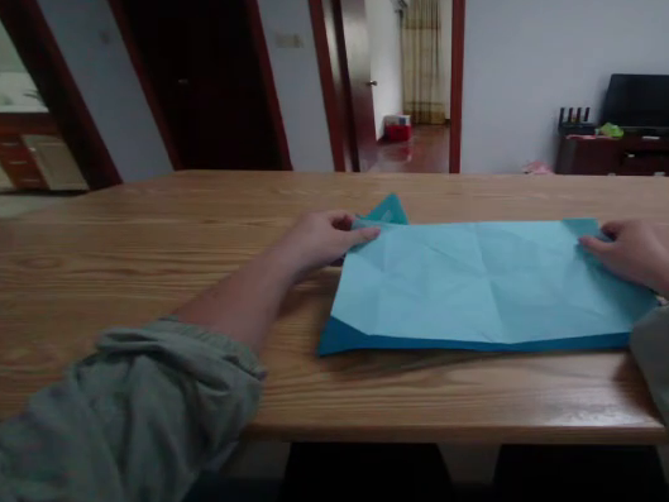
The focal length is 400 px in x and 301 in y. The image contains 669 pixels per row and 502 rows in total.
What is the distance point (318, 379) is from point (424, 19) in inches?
229.07

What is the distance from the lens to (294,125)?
2612mm

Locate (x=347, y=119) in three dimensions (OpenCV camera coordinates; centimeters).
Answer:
(8.2, -119.5, 270.6)

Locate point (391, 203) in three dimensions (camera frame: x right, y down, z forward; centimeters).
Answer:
(7.9, -9.0, 55.8)

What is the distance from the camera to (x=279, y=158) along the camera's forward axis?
2.787 m

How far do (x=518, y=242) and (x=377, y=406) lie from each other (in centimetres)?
25.5

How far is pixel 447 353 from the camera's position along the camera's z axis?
1.064ft

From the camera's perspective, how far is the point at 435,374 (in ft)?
1.011

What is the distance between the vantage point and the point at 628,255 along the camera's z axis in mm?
302

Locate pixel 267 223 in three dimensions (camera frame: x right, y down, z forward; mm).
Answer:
(-95, -58, 657)

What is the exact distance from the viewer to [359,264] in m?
0.411

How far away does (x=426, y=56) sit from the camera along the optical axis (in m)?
4.852

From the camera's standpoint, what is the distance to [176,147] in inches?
116.87

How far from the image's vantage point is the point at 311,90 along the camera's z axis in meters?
2.426

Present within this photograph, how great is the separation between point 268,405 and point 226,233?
37.8 cm

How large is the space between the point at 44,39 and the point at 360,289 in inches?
98.53
